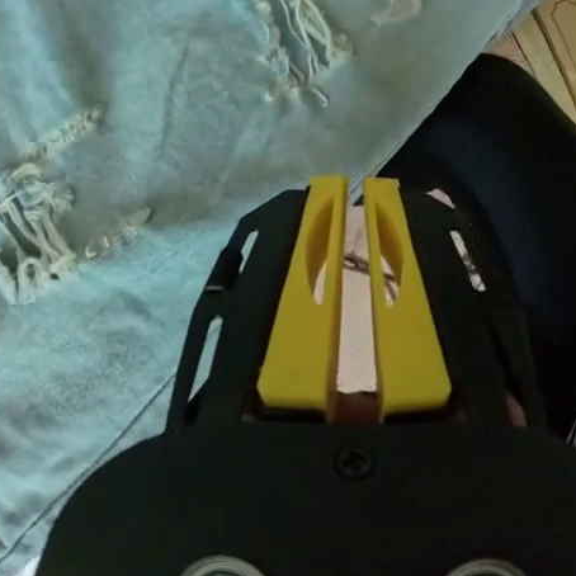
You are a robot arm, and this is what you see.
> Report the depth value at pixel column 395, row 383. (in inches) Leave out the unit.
2.7
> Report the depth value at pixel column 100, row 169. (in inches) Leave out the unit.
7.3
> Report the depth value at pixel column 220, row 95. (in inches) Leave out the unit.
8.4
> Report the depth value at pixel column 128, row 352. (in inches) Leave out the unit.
8.7
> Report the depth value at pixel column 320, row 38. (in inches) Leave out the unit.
9.3
